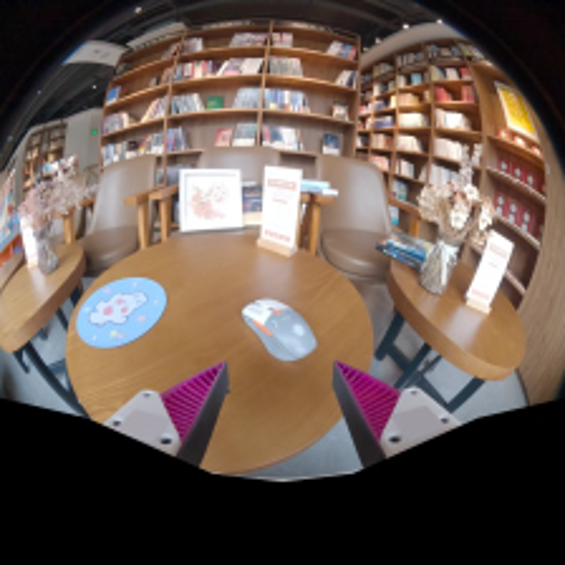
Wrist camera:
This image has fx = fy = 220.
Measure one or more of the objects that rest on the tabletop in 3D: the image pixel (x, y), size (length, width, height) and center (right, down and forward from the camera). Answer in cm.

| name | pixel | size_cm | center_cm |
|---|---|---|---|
| gray computer mouse | [281, 331] | [11.5, 5.5, 3.7] | [-0.8, 6.8, 31.6] |

